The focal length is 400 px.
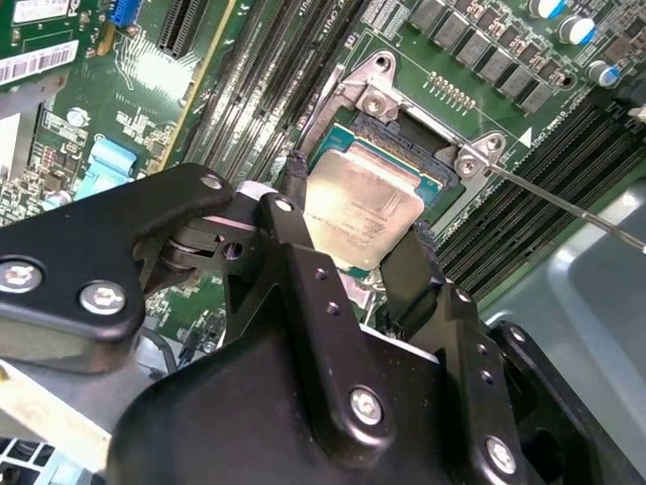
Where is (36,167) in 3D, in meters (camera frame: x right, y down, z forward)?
(-0.127, -0.033, 0.176)

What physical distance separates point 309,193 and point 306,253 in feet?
0.181

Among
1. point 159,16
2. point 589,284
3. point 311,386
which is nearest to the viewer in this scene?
point 311,386

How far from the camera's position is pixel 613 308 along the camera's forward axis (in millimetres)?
156

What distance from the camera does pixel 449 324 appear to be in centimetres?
10.3

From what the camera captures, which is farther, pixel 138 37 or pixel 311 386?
pixel 138 37

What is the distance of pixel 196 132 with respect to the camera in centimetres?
16.1

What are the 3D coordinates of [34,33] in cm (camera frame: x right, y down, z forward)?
(-7.2, -5.2, 9.9)

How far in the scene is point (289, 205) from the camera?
114 millimetres

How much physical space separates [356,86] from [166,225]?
0.316 ft

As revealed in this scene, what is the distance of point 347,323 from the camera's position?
0.076m

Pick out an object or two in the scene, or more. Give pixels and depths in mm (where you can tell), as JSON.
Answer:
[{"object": "cpu", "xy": [363, 208], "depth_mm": 144}, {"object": "thin locking lever", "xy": [574, 211]}]

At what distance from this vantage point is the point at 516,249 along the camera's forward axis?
0.187 m

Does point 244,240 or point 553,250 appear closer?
point 244,240

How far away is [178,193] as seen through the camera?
0.308ft

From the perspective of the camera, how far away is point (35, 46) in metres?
0.102

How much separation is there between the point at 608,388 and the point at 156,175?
0.166 meters

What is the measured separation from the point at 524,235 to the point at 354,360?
145 mm
